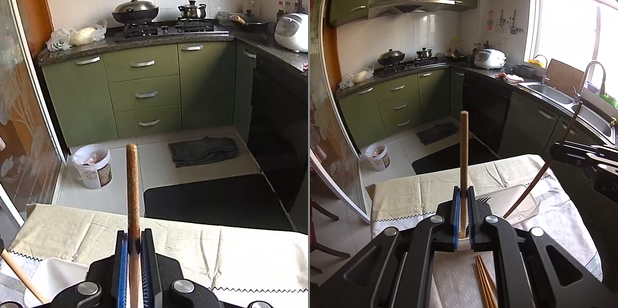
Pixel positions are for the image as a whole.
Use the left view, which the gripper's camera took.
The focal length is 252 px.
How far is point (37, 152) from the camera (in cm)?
137.6
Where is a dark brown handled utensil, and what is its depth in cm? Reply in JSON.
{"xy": [133, 191], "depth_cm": 13.7}
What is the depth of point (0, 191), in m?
0.907
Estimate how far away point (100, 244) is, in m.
0.447
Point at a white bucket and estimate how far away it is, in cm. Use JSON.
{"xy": [93, 167], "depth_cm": 150.1}
